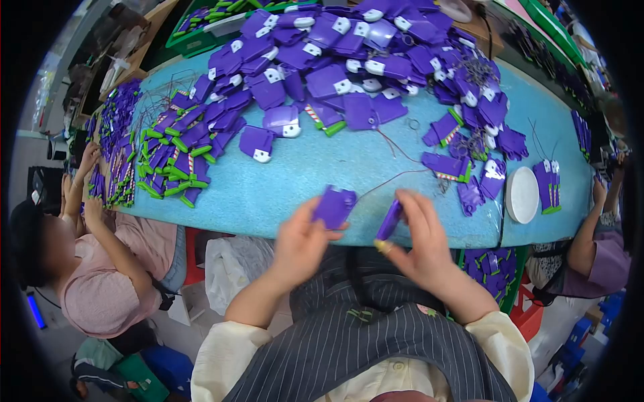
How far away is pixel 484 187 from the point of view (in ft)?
0.918

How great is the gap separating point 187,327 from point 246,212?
1326 millimetres

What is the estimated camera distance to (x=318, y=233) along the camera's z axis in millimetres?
258

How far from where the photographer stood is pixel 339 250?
45.3 cm

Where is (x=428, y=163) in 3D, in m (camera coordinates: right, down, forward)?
(0.165, -0.064, 0.291)

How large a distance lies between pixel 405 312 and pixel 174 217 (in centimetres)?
46.3

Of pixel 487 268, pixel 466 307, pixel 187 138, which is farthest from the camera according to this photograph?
pixel 487 268

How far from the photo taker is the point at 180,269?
591 mm

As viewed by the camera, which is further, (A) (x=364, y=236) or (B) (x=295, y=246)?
(A) (x=364, y=236)

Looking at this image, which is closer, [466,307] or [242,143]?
[466,307]

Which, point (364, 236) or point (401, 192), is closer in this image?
point (401, 192)

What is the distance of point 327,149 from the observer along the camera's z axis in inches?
12.31

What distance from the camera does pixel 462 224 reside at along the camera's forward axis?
295 millimetres

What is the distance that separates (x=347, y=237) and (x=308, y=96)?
23.4cm

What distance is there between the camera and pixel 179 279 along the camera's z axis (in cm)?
58.9

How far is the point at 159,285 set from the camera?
505mm

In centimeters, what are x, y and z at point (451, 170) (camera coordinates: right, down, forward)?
(20.5, -5.4, 28.3)

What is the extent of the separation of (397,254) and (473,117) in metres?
0.269

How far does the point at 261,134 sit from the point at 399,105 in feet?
0.738

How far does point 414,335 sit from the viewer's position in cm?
19.6

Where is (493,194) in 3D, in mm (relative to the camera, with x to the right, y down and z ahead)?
(304, -19, 278)

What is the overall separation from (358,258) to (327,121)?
265 millimetres

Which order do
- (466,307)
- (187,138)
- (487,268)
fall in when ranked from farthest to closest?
(487,268)
(187,138)
(466,307)
